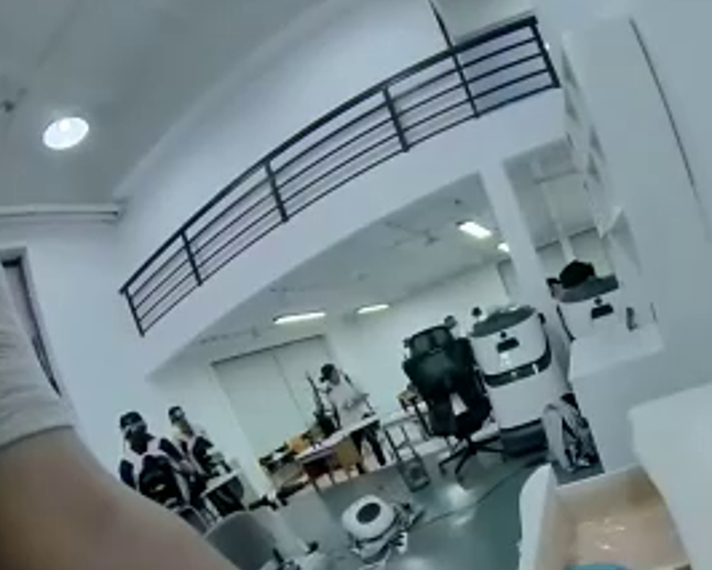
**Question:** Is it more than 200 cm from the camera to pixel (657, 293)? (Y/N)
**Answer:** N

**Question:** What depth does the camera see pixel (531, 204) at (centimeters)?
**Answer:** It's about 449.6 cm away.

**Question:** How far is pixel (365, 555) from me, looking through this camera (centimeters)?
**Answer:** 221.8 cm.

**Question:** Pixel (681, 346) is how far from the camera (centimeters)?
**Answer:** I'd say 103.4 cm.

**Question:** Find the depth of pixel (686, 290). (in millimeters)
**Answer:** It's 1032 mm away.

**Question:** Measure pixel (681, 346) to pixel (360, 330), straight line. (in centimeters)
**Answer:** It's about 516.8 cm.

